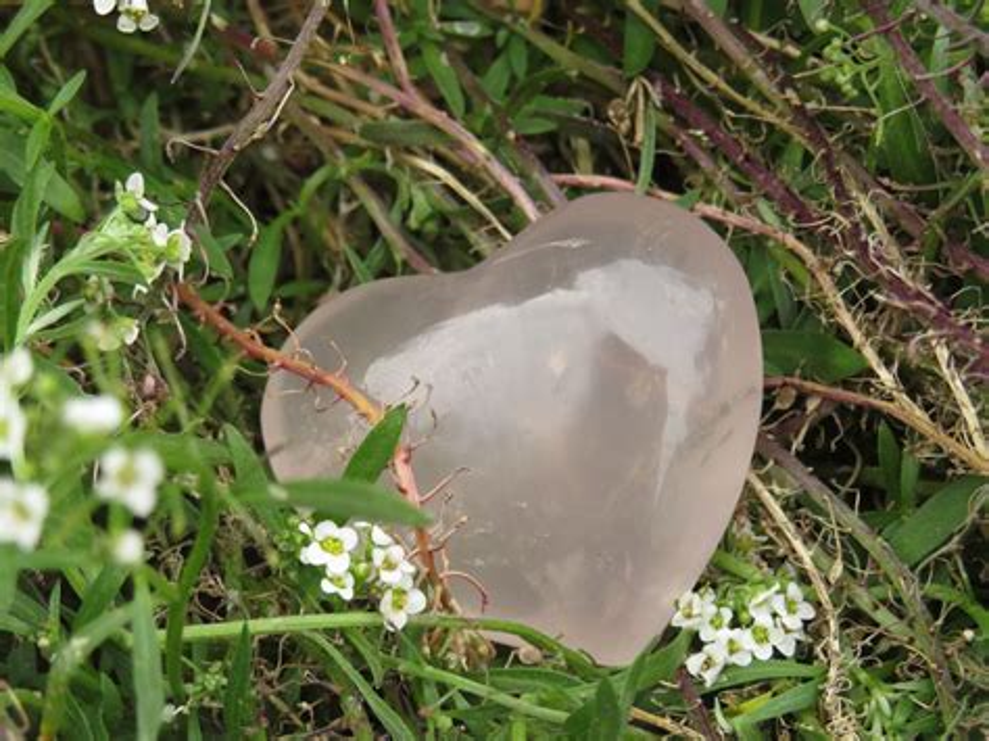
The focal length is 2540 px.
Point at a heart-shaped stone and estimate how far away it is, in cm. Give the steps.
Pixel: (556, 412)
Edge pixels: (276, 374), (752, 445)
Apparent span = √((752 − 276)² + (445 − 374)²) = 481 px
True span ≈ 5.4 cm
Distance = focal length × true span ÷ apparent span = 2540 × 5.4 ÷ 481 = 28.5 cm
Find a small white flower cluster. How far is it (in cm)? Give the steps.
Pixel: (142, 257)
Edge pixels: (105, 351), (142, 176)
Apparent span = √((142 − 105)² + (351 − 176)²) = 179 px
True span ≈ 1.9 cm
Distance = focal length × true span ÷ apparent span = 2540 × 1.9 ÷ 179 = 27.0 cm
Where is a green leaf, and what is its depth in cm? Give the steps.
Pixel: (341, 499)
Edge pixels: (243, 491), (426, 514)
Apparent span = √((426 − 243)² + (514 − 491)²) = 184 px
True span ≈ 1.6 cm
Distance = focal length × true span ÷ apparent span = 2540 × 1.6 ÷ 184 = 22.1 cm
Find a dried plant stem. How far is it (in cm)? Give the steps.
Pixel: (343, 393)
Edge pixels: (188, 284), (451, 606)
Apparent span = √((451 − 188)² + (606 − 284)²) = 416 px
True span ≈ 4.7 cm
Distance = focal length × true span ÷ apparent span = 2540 × 4.7 ÷ 416 = 28.7 cm
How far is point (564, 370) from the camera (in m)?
0.28
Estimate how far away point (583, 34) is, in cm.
32.5
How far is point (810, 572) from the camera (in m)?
0.30
